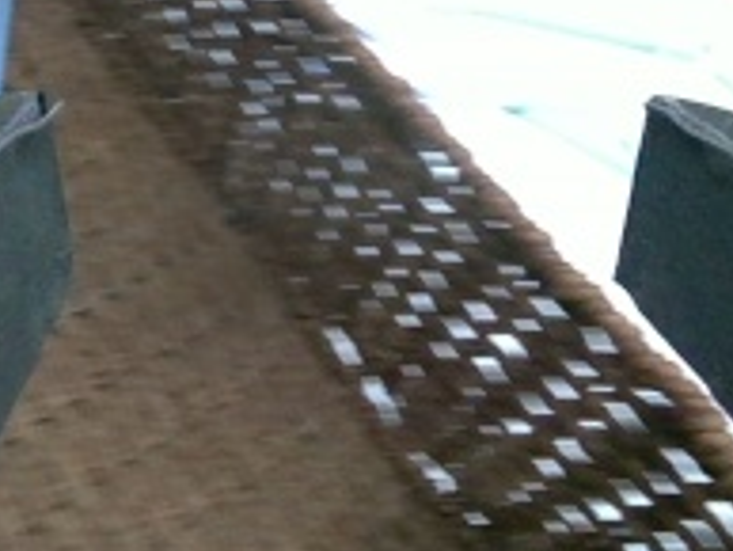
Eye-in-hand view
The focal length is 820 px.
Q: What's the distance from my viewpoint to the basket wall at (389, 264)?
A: approx. 234 mm
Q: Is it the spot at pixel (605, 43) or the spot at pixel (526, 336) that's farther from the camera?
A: the spot at pixel (605, 43)
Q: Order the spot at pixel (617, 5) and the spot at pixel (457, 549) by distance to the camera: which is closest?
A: the spot at pixel (457, 549)
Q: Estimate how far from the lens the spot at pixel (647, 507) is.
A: approx. 196 mm
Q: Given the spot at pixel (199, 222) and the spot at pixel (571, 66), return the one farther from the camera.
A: the spot at pixel (571, 66)
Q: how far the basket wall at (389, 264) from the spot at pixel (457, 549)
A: approx. 96 mm
